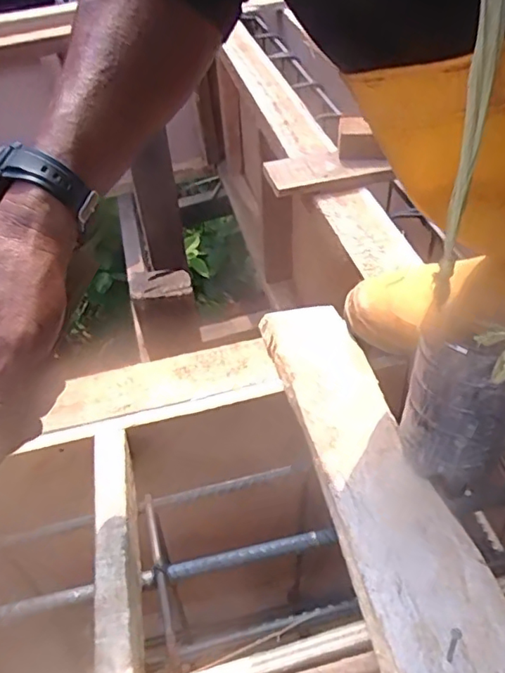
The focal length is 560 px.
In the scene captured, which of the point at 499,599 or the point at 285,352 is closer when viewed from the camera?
the point at 499,599

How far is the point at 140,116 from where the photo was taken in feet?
1.125

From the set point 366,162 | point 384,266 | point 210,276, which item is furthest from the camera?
point 210,276

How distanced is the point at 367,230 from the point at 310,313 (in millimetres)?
174

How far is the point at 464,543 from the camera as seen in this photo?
36.2 cm

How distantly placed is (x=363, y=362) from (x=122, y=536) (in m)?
0.237

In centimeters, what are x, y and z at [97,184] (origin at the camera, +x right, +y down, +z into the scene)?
(-8.8, -8.6, 31.9)

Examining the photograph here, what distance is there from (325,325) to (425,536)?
20.8cm

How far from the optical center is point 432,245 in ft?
2.493

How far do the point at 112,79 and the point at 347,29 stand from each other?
0.132 m

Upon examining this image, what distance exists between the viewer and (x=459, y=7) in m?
0.277

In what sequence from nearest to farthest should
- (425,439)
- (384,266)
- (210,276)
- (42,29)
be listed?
(425,439)
(384,266)
(42,29)
(210,276)

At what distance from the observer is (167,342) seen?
59.2 cm

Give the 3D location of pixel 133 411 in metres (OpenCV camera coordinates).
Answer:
(-0.104, 0.065, 0.483)

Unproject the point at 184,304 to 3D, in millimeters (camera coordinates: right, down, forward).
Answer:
(-73, -33, 598)

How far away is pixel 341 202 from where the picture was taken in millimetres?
683

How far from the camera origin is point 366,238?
0.628m

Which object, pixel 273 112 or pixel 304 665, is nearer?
pixel 304 665

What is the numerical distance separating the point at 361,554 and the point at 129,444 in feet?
0.702

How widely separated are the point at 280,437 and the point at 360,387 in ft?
0.369

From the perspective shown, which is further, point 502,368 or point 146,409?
point 146,409

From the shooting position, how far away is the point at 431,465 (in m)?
0.381

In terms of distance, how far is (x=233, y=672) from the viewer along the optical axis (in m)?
0.330
